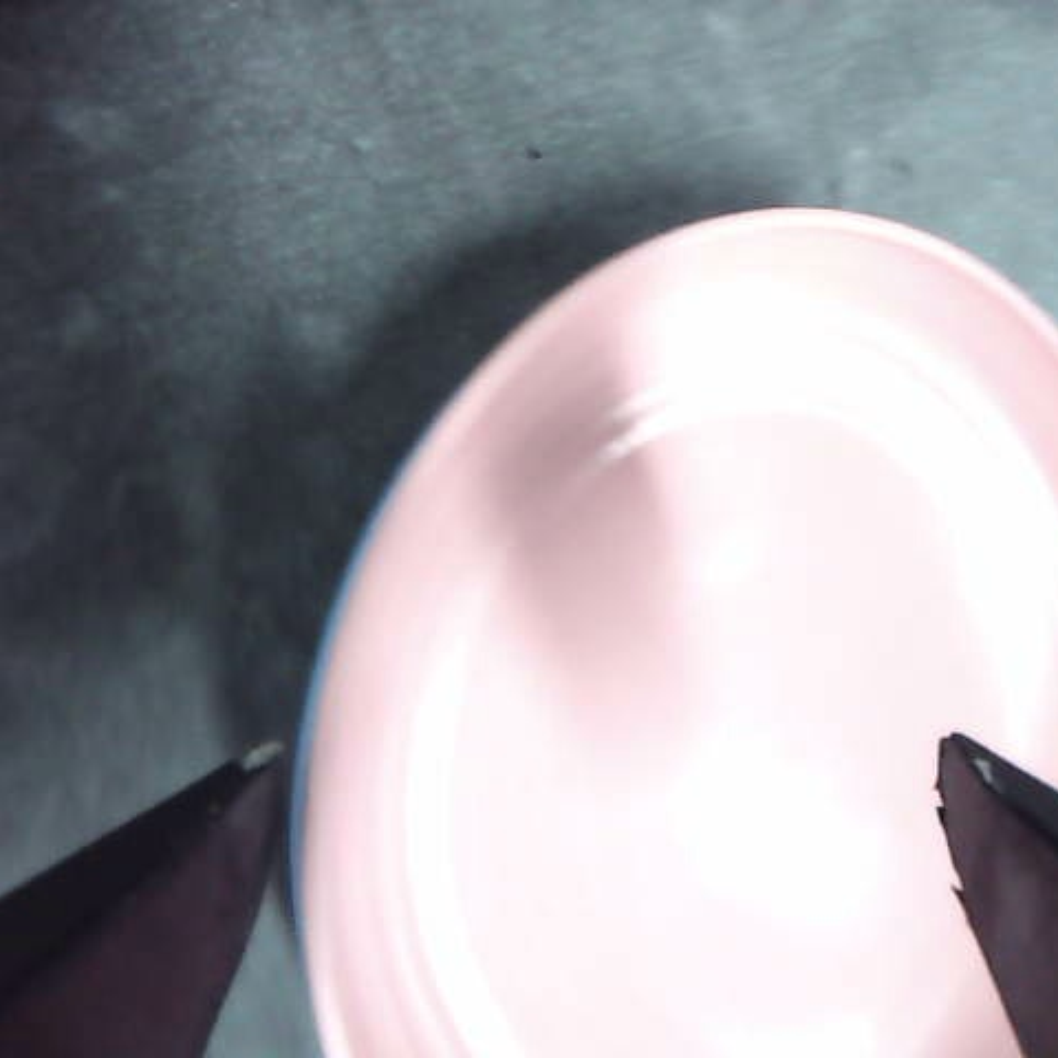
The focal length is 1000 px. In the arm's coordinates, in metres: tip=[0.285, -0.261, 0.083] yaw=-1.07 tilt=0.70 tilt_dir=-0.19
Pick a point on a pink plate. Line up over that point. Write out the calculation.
Pink plate: pixel (772, 640)
Where the gripper would land: (474, 751)
Error right in the image ≈ 0.064 m
Error up in the image ≈ 0.020 m
Image right, in the arm's axes = (cos(yaw), sin(yaw)) = (cos(-1.07), sin(-1.07)) = (0.480, -0.877)
Image up, in the arm's axes = (-sin(yaw), cos(yaw)) = (0.877, 0.480)
Move = error right * image right + error up * image up = 0.064 * (0.480, -0.877) + 0.020 * (0.877, 0.480) = (0.048, -0.047) m
Goal = tip + move = (0.285, -0.261) + (0.048, -0.047) = (0.333, -0.308) m
Distance to move = sqrt(0.048^2 + (-0.047)^2) = 0.067 m
Already lined up (within 0.02 m)? 0.067 >= 0.02, so no
